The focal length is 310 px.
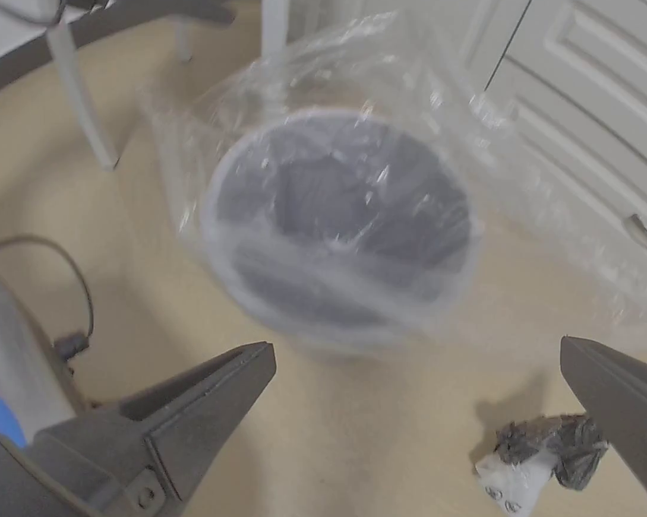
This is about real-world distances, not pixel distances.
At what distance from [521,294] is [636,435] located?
50.1 cm

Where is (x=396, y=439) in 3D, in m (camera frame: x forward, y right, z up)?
(0.376, 0.081, -0.238)

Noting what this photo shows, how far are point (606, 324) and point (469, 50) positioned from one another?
58.2cm

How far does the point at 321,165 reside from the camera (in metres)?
0.327

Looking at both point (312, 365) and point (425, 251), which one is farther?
point (312, 365)

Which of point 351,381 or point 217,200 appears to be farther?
point 351,381

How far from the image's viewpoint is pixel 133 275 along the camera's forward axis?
18.10 inches

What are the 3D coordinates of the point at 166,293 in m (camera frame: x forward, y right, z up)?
(0.451, -0.229, -0.056)

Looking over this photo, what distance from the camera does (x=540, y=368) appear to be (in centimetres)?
40.8

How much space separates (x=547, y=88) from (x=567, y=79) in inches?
1.46

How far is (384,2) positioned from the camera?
469 mm

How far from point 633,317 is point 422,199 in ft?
1.858

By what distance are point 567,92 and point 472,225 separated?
32.5cm

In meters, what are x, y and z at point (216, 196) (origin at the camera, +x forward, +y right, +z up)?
(0.238, -0.084, 0.045)

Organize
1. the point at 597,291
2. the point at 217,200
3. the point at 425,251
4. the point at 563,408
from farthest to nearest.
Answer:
the point at 597,291 → the point at 563,408 → the point at 425,251 → the point at 217,200

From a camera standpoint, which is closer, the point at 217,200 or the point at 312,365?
the point at 217,200

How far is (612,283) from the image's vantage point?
453 millimetres

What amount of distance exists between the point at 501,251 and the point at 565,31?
390 mm

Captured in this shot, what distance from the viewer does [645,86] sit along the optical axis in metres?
0.215

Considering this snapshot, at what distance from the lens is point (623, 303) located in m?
0.445

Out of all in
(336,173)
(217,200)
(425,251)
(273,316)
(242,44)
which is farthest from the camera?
(242,44)

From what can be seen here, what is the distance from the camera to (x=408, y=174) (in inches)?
11.89

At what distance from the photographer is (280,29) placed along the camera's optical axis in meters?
0.292
